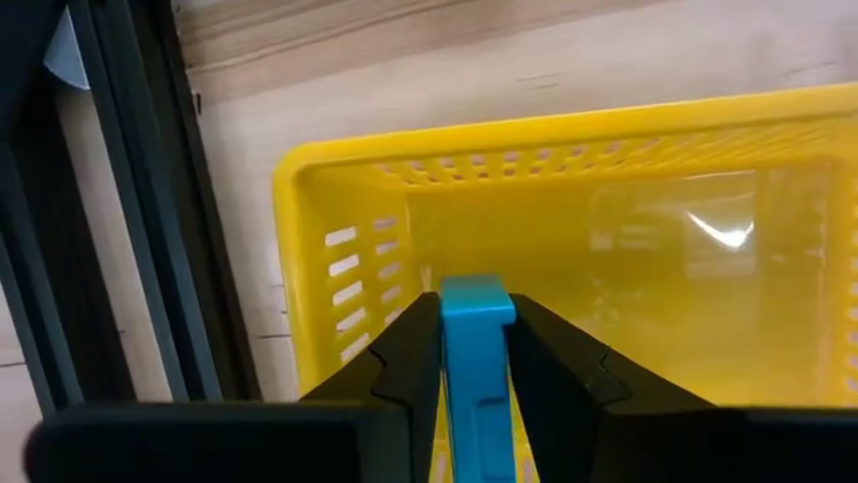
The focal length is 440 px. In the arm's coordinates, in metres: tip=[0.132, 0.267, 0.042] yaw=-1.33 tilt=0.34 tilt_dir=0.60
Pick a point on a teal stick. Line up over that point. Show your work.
Teal stick: at (477, 362)
Where the gripper would land: (472, 321)
Gap right in the picture ≈ 0.002 m
Gap up in the picture ≈ -0.006 m
Picture right, in the arm's axes = (cos(yaw), sin(yaw)) = (cos(-1.33), sin(-1.33)) = (0.238, -0.971)
Picture up, in the arm's axes = (-sin(yaw), cos(yaw)) = (0.971, 0.238)
Move = gap right × picture right + gap up × picture up = 0.002 × (0.238, -0.971) + (-0.006) × (0.971, 0.238) = (-0.005, -0.003) m
Goal = tip + move = (0.132, 0.267) + (-0.005, -0.003) = (0.127, 0.264) m
Length of the move = √((-0.005)² + (-0.003)²) = 0.006 m
Lined up to begin with (within 0.02 m)? 0.006 < 0.02, so yes
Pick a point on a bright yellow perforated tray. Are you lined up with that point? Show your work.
Bright yellow perforated tray: at (563, 242)
Where the gripper would land: (472, 321)
Gap right in the picture ≈ 0.027 m
Gap up in the picture ≈ 0.019 m
Picture right, in the arm's axes = (cos(yaw), sin(yaw)) = (cos(-1.33), sin(-1.33)) = (0.238, -0.971)
Picture up, in the arm's axes = (-sin(yaw), cos(yaw)) = (0.971, 0.238)
Move = gap right × picture right + gap up × picture up = 0.027 × (0.238, -0.971) + 0.019 × (0.971, 0.238) = (0.025, -0.022) m
Goal = tip + move = (0.132, 0.267) + (0.025, -0.022) = (0.157, 0.245) m
Length of the move = √(0.025² + (-0.022)²) = 0.033 m
Lined up (within 0.02 m)? 0.033 ≥ 0.02, so no
